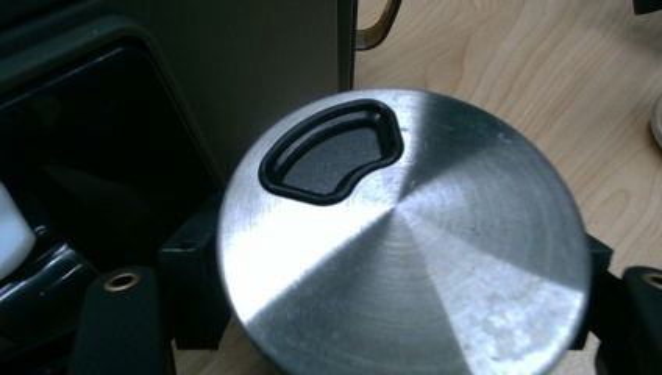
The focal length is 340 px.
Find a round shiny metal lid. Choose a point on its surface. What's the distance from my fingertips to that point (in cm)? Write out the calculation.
Where the fingertips would meet: pixel (359, 210), depth ≈ 11.4 cm
Round shiny metal lid: pixel (402, 235), depth ≈ 6.9 cm
Ahead = object depth - fingertip depth = 6.9 - 11.4 = -4.5 cm
Right of the fingertips ≈ 0.5 cm
Down from the fingertips ≈ 0.2 cm
Straight-line distance = √(ahead² + right² + down²) = √((-4.5)² + 0.5² + 0.2²) = 4.5 cm
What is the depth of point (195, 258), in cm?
7.2
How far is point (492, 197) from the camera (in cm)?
7.1
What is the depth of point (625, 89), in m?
0.214
